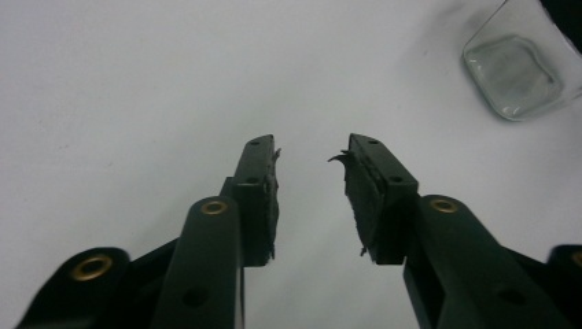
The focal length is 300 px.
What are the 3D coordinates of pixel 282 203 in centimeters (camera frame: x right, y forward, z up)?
(-0.6, 18.6, -2.4)

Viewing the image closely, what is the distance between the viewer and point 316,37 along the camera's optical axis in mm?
225

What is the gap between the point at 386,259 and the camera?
8.3 centimetres

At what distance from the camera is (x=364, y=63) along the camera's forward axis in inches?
8.68

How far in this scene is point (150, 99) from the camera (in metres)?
0.20

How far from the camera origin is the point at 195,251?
6.1cm

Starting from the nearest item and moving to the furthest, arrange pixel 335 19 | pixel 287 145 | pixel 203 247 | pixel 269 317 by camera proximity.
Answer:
pixel 203 247 < pixel 269 317 < pixel 287 145 < pixel 335 19

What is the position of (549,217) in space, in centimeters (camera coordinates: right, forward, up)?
(16.8, 19.2, -3.4)

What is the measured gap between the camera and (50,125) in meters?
0.19

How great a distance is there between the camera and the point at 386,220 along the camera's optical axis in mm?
80

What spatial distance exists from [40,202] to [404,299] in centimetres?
22.4

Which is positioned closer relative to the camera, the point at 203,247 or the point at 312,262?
the point at 203,247

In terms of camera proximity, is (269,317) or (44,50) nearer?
(269,317)

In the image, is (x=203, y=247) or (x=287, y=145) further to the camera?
(x=287, y=145)

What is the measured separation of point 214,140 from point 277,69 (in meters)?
0.07

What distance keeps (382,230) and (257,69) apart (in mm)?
167

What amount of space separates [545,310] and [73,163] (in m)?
0.23

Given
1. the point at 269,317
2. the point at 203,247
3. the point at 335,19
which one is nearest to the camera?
the point at 203,247

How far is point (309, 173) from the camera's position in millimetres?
193

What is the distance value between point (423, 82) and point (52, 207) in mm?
259

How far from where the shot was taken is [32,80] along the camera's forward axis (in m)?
0.20

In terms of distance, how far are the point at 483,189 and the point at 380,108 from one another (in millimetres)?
86

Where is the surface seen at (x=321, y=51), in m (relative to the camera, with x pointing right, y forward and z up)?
(0.023, 0.221, 0.085)
